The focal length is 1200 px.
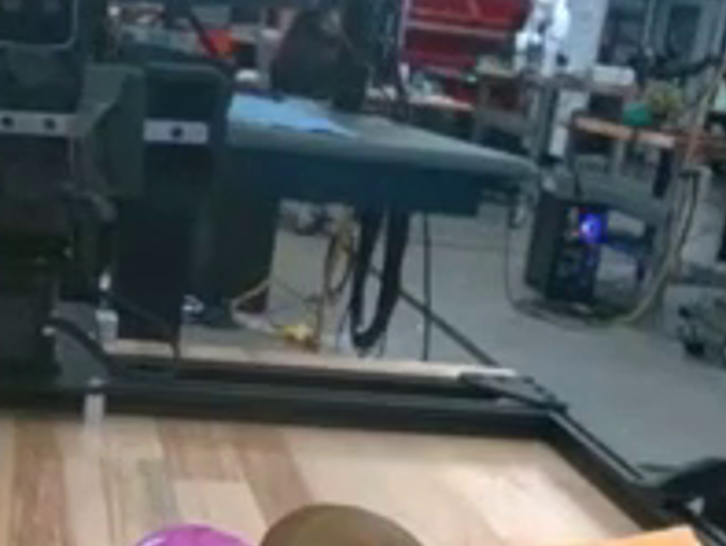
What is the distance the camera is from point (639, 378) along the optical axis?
14.583ft

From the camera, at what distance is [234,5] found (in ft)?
3.83

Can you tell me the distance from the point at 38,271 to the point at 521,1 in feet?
16.07

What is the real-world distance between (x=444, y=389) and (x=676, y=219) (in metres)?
4.46

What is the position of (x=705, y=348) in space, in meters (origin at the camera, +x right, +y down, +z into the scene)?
(1.344, 0.316, 4.908)

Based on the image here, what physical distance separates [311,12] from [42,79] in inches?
21.68

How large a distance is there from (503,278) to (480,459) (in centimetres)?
489.7

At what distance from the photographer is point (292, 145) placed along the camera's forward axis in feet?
3.94

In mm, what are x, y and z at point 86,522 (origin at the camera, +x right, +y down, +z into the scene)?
(-139, 124, 580)

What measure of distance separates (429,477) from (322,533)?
355mm

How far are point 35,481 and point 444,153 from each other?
0.76m

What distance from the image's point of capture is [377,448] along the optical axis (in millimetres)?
769

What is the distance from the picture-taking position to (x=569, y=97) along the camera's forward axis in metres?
5.49

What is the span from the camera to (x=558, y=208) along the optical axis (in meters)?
5.36

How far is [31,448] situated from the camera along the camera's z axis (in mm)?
670

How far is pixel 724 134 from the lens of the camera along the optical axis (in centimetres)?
510.0

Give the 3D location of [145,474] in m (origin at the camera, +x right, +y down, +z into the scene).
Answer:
(-0.123, 0.113, 0.660)

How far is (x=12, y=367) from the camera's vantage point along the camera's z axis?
732 millimetres
